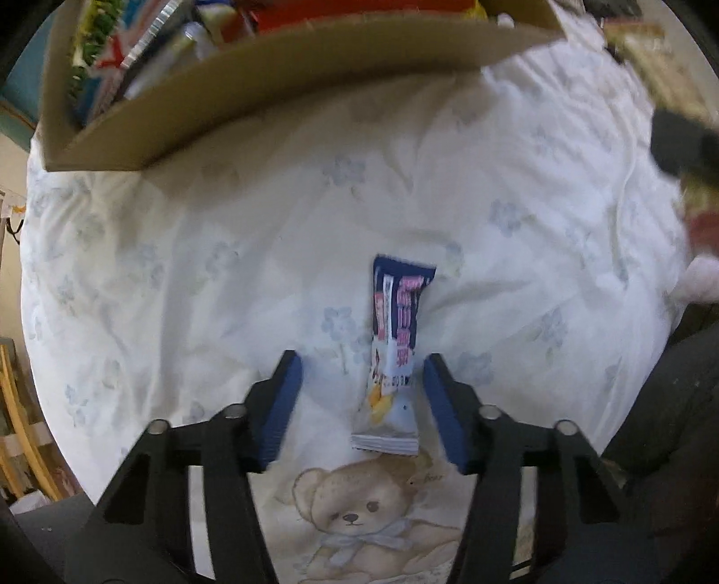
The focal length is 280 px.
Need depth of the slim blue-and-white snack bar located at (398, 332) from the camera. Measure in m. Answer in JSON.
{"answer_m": 0.113}
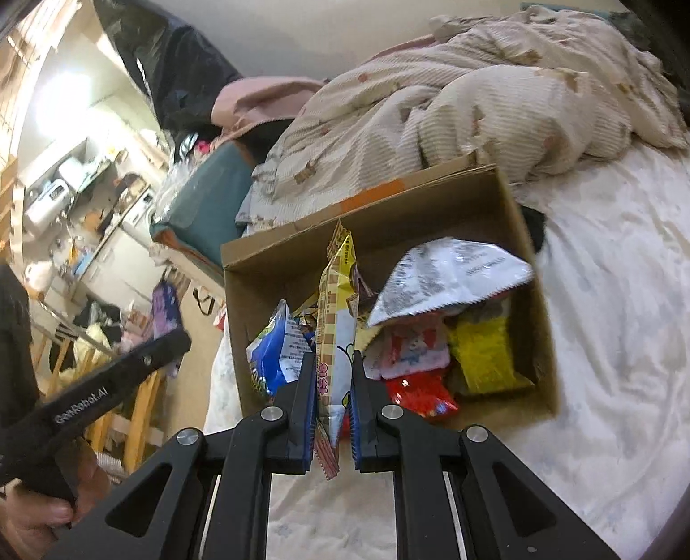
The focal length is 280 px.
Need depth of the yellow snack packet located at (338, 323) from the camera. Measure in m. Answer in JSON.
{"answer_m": 0.104}
